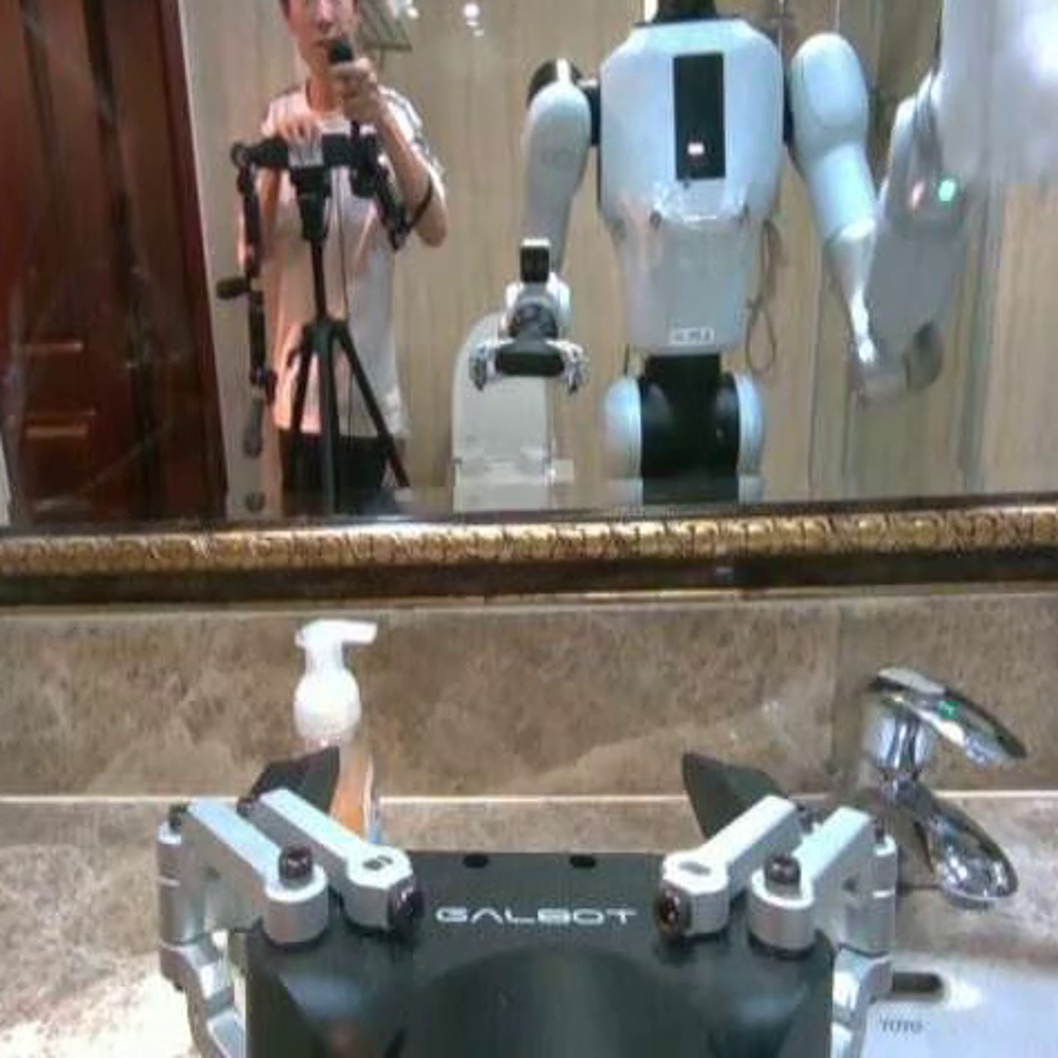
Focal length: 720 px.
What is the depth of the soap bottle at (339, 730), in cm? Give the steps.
Real span ≈ 4.2 cm
Edge pixels: (298, 731), (364, 730)
Span in pixels = √((364 - 298)² + (731 - 730)²) = 66 px
Depth = focal length × real span / span in pixels = 720 × 4.2 / 66 = 45.8 cm
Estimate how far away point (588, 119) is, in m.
1.135
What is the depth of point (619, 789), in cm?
56.6
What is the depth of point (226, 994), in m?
0.148
